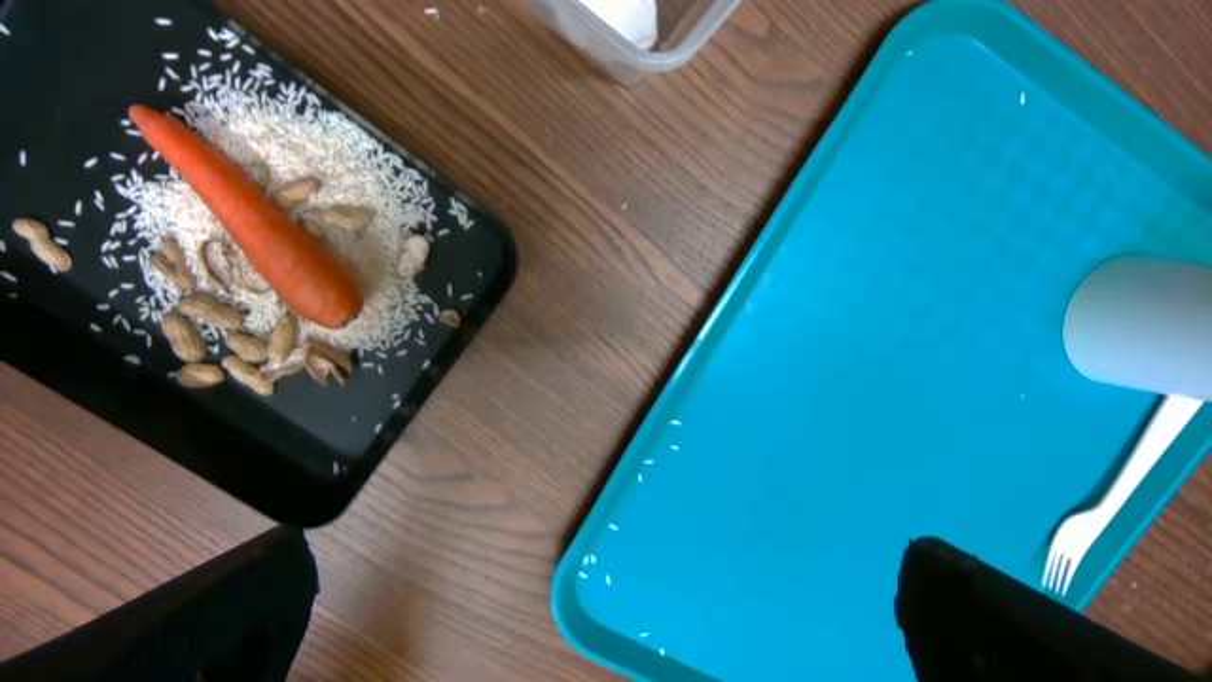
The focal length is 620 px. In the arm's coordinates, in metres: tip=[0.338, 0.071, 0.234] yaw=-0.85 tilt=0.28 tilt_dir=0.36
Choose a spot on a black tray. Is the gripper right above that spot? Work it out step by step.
Black tray: pixel (288, 448)
Going straight down, the gripper lands at: (563, 317)
Error right in the image ≈ -0.149 m
Error up in the image ≈ -0.069 m
Image right, in the arm's axes = (cos(yaw), sin(yaw)) = (cos(-0.85), sin(-0.85)) = (0.660, -0.751)
Image up, in the arm's axes = (-sin(yaw), cos(yaw)) = (0.751, 0.660)
Move = error right × image right + error up × image up = -0.149 × (0.660, -0.751) + (-0.069) × (0.751, 0.660) = (-0.150, 0.066) m
Goal = tip + move = (0.338, 0.071) + (-0.150, 0.066) = (0.188, 0.137) m
Distance to move = √((-0.150)² + 0.066²) = 0.164 m
Lined up (within 0.02 m)? 0.164 ≥ 0.02, so no
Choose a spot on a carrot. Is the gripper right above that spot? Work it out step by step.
Carrot: pixel (313, 285)
Going straight down, the gripper lands at: (563, 317)
Error right in the image ≈ -0.114 m
Error up in the image ≈ 0.022 m
Image right, in the arm's axes = (cos(yaw), sin(yaw)) = (cos(-0.85), sin(-0.85)) = (0.660, -0.751)
Image up, in the arm's axes = (-sin(yaw), cos(yaw)) = (0.751, 0.660)
Move = error right × image right + error up × image up = -0.114 × (0.660, -0.751) + 0.022 × (0.751, 0.660) = (-0.059, 0.100) m
Goal = tip + move = (0.338, 0.071) + (-0.059, 0.100) = (0.279, 0.171) m
Distance to move = √((-0.059)² + 0.100²) = 0.116 m
Lined up (within 0.02 m)? 0.116 ≥ 0.02, so no
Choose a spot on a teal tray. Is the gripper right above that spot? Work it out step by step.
Teal tray: pixel (877, 415)
Going straight down, the gripper lands at: (563, 317)
Error right in the image ≈ 0.179 m
Error up in the image ≈ -0.058 m
Image right, in the arm's axes = (cos(yaw), sin(yaw)) = (cos(-0.85), sin(-0.85)) = (0.660, -0.751)
Image up, in the arm's axes = (-sin(yaw), cos(yaw)) = (0.751, 0.660)
Move = error right × image right + error up × image up = 0.179 × (0.660, -0.751) + (-0.058) × (0.751, 0.660) = (0.075, -0.173) m
Goal = tip + move = (0.338, 0.071) + (0.075, -0.173) = (0.413, -0.102) m
Distance to move = √(0.075² + (-0.173)²) = 0.189 m
Lined up (within 0.02 m)? 0.189 ≥ 0.02, so no
